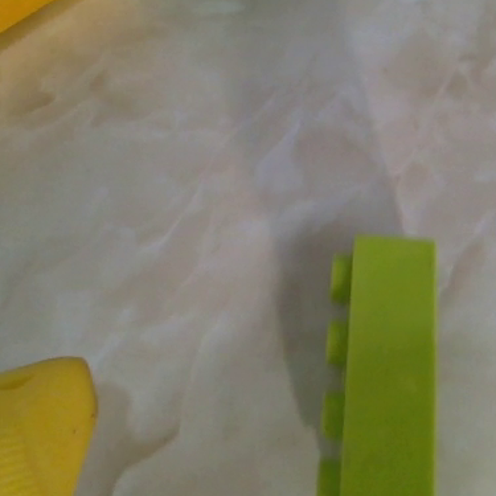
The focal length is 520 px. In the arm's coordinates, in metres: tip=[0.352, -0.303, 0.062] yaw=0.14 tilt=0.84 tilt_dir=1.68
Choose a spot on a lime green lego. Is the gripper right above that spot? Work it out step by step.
Lime green lego: pixel (382, 419)
Going straight down, the gripper lands at: (315, 394)
Gap right in the picture ≈ 0.012 m
Gap up in the picture ≈ -0.005 m
Picture right, in the arm's axes = (cos(yaw), sin(yaw)) = (cos(0.14), sin(0.14)) = (0.990, 0.140)
Picture up, in the arm's axes = (-sin(yaw), cos(yaw)) = (-0.140, 0.990)
Move = gap right × picture right + gap up × picture up = 0.012 × (0.990, 0.140) + (-0.005) × (-0.140, 0.990) = (0.013, -0.003) m
Target = tip + move = (0.352, -0.303) + (0.013, -0.003) = (0.365, -0.306) m
Distance to move = √(0.013² + (-0.003)²) = 0.013 m
Lined up (within 0.02 m)? 0.013 < 0.02, so yes
